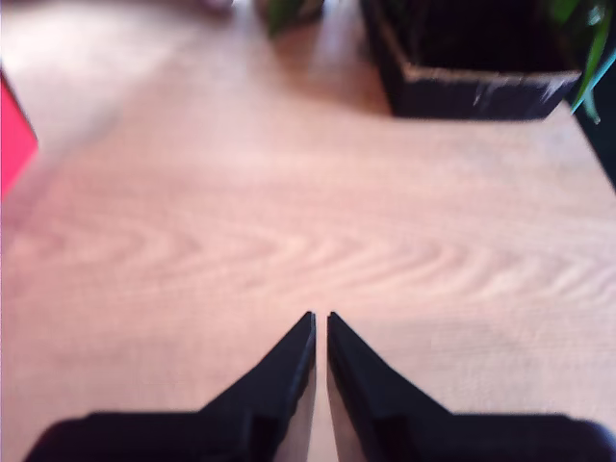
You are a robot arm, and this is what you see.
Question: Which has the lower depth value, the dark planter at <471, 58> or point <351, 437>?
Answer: Point <351, 437>

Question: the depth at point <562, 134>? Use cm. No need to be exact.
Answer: 31 centimetres

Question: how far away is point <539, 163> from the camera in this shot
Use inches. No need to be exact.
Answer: 12 inches

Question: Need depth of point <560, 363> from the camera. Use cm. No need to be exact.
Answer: 22 centimetres

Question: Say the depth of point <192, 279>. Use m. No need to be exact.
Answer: 0.22 metres

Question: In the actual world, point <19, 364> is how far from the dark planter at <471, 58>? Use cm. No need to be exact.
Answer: 35 centimetres

